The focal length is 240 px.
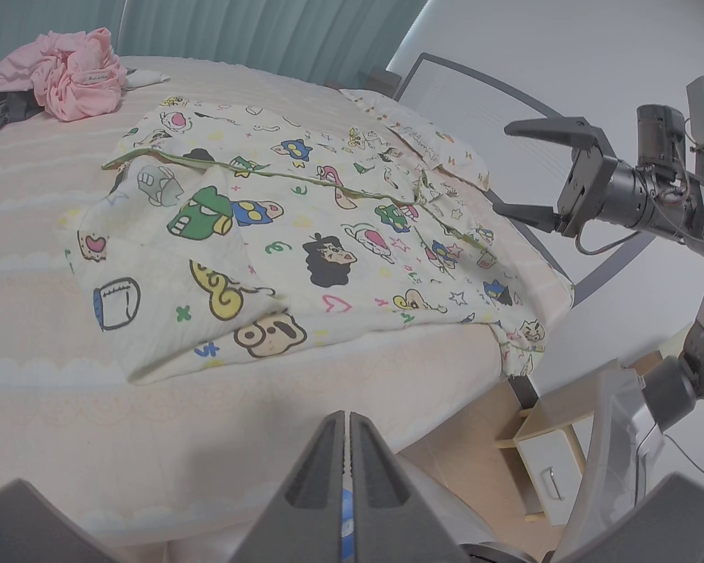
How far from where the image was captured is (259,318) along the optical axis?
5.14 inches

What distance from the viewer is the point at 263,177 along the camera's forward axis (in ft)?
0.753

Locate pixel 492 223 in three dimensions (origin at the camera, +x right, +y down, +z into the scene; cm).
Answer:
(38.7, -16.3, 59.1)

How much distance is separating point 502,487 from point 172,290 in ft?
3.325

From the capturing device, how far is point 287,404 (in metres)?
0.117

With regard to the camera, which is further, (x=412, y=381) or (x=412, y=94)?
(x=412, y=94)

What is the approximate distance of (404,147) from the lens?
0.691m

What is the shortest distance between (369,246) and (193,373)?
0.610ft

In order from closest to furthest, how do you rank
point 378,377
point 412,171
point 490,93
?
point 378,377, point 412,171, point 490,93

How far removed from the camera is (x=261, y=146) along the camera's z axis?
276 mm

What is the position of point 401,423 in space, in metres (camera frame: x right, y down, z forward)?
(0.034, 0.097, 0.145)

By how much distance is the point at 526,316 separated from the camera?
0.964 feet

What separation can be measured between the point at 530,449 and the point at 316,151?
96.7cm

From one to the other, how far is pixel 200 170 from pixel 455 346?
300 millimetres

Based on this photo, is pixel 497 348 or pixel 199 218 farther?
pixel 497 348

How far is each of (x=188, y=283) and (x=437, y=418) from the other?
19.9 cm

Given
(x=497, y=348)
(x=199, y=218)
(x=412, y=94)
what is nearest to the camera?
(x=199, y=218)

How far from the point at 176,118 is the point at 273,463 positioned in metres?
0.401

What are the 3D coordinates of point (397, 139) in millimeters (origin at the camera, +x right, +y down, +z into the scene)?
(155, -485, 733)

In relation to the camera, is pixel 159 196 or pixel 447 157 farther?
pixel 447 157

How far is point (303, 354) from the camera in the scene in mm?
136

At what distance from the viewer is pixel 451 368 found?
19.3cm

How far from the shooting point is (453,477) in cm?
52.6
